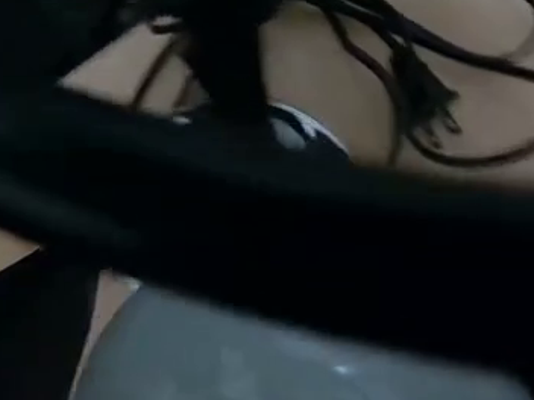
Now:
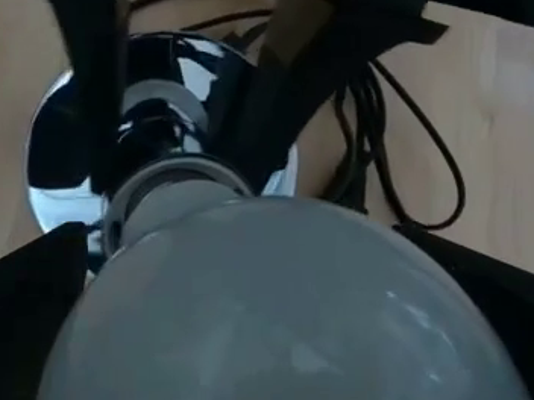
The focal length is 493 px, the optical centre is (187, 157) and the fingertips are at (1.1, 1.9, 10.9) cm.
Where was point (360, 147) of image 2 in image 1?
[396, 47]
